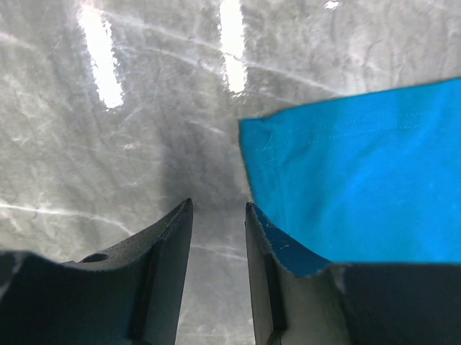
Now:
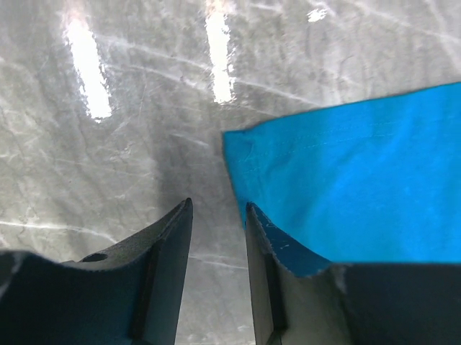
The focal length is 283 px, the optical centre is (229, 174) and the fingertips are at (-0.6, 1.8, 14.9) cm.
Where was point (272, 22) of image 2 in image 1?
[296, 3]
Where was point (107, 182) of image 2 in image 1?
[120, 168]
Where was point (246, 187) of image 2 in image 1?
[263, 178]
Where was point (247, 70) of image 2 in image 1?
[267, 55]
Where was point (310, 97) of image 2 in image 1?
[332, 85]
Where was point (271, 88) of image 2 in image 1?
[292, 75]
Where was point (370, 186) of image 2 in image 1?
[392, 181]
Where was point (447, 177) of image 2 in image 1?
out of view
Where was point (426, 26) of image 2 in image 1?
out of view
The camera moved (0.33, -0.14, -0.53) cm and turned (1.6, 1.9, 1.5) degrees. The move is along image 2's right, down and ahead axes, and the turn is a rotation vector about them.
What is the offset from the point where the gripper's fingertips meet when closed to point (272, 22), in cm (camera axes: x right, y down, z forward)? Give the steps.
Match in image 1: (296, 3)
Lens distortion: small
With the camera's turn undone = (296, 3) rotated by (-1.6, -1.9, -1.5) degrees = (281, 13)
Shift in x = 281 − 272 = 9 px, too small to triangulate
Estimated depth ≈ 13.3 cm
Right of the camera = (x − centre x) × depth / focal length = (272 − 229) × 13.3 / 283 = 2.0 cm
Down from the camera = (y − centre y) × depth / focal length = (22 − 174) × 13.3 / 283 = -7.1 cm
From the fingertips = (right, down, depth) − fingertips = (2.0, -7.1, 13.3) − (-0.6, 1.8, 14.9) = (2.6, -8.9, -1.6) cm
If I closed now, would that point be between the fingertips? no
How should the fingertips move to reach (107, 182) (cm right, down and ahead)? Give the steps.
Match in image 1: (120, 168)
Lens distortion: small
With the camera's turn undone = (120, 168) rotated by (-1.6, -1.9, -1.5) degrees = (109, 179)
Shift in y = 179 − 182 = -3 px, too small to triangulate
Estimated depth ≈ 14.3 cm
Right of the camera = (x − centre x) × depth / focal length = (107 − 229) × 14.3 / 283 = -6.2 cm
Down from the camera = (y − centre y) × depth / focal length = (182 − 174) × 14.3 / 283 = 0.4 cm
From the fingertips = (right, down, depth) − fingertips = (-6.2, 0.4, 14.3) − (-0.6, 1.8, 14.9) = (-5.6, -1.4, -0.6) cm
If I closed now, would that point be between the fingertips? no
